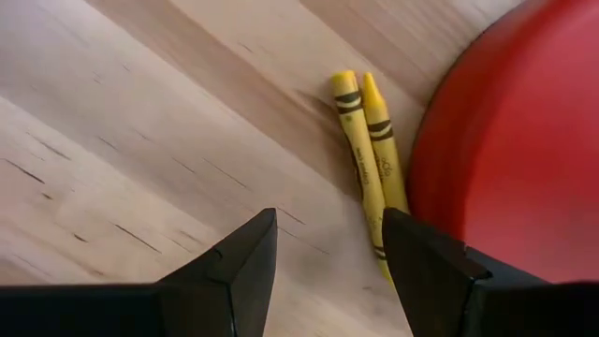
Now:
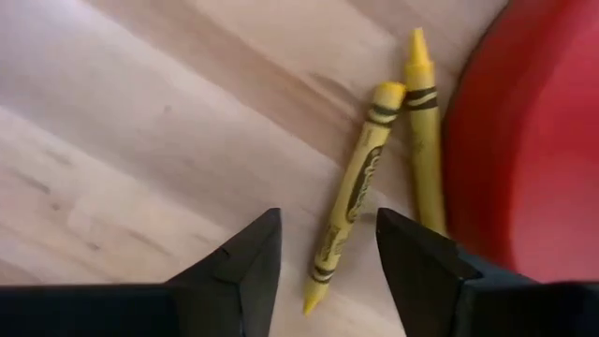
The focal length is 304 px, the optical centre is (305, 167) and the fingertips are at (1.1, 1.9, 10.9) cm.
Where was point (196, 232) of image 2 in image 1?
[183, 230]
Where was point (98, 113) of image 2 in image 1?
[98, 112]
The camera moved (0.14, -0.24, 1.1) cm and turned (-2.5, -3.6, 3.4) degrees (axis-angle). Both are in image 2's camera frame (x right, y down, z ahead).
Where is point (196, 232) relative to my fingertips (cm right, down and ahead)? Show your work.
Match in image 1: (183, 230)
Lens distortion: small
Without the rotation = (183, 230) rotated by (2.5, 3.6, -3.4) degrees = (209, 221)
Shift in x = 209 − 196 = 13 px
Pixels from centre = 209 − 305 = -96 px
Depth = (focal length × move right − pixels from centre × move ahead) ÷ shift = (304 × 0.14 − (-96) × 1.1) ÷ 13 = (42.56 − (-105.6)) ÷ 13 = 148.16 ÷ 13 = 11.4 cm
Right of the camera = (x − centre x) × depth ÷ focal length = (196 − 305) × 11.4 ÷ 304 = -4.1 cm
Down from the camera = (y − centre y) × depth ÷ focal length = (232 − 167) × 11.4 ÷ 304 = 2.4 cm
From the fingertips = (right, down, depth) − fingertips = (-4.1, 2.4, 11.4) − (1.1, 1.9, 10.9) = (-5.2, 0.5, 0.5) cm
Between the fingers? no
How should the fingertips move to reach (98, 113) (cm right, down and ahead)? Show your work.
Match in image 1: (98, 112)
Lens distortion: small
Without the rotation = (98, 112) rotated by (2.5, 3.6, -3.4) degrees = (120, 112)
Shift in x = 120 − 98 = 22 px
Pixels from centre = 120 − 305 = -185 px
Depth = (focal length × move right − pixels from centre × move ahead) ÷ shift = (304 × 0.14 − (-185) × 1.1) ÷ 22 = (42.56 − (-203.5)) ÷ 22 = 246.06 ÷ 22 = 11.2 cm
Right of the camera = (x − centre x) × depth ÷ focal length = (98 − 305) × 11.2 ÷ 304 = -7.6 cm
Down from the camera = (y − centre y) × depth ÷ focal length = (113 − 167) × 11.2 ÷ 304 = -2.0 cm
From the fingertips = (right, down, depth) − fingertips = (-7.6, -2.0, 11.2) − (1.1, 1.9, 10.9) = (-8.7, -3.9, 0.3) cm
Between the fingers? no
